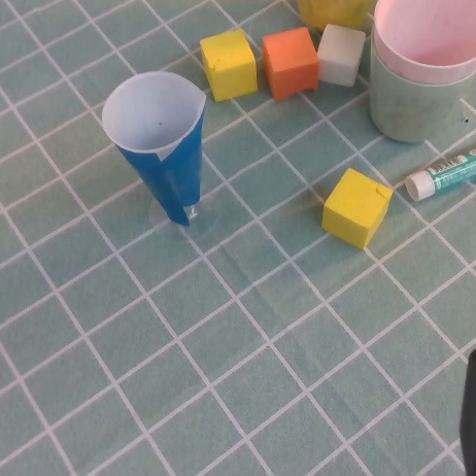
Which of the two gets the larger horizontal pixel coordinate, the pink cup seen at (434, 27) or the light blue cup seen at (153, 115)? The pink cup.
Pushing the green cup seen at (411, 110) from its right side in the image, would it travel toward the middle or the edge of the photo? The middle.
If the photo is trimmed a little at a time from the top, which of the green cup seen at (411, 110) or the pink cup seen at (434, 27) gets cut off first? The pink cup.
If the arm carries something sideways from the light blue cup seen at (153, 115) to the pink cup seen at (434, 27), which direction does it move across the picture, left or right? Right.
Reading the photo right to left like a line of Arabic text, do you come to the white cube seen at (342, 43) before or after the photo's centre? Before.
